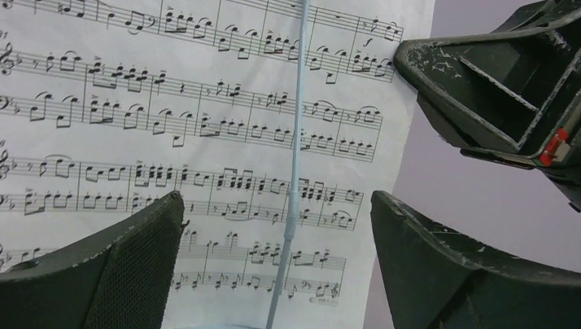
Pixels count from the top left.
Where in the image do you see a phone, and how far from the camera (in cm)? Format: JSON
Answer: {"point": null, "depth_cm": null}
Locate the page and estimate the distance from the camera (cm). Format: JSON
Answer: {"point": [130, 105], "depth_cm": 15}
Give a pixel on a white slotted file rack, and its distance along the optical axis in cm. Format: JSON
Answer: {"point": null, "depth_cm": null}
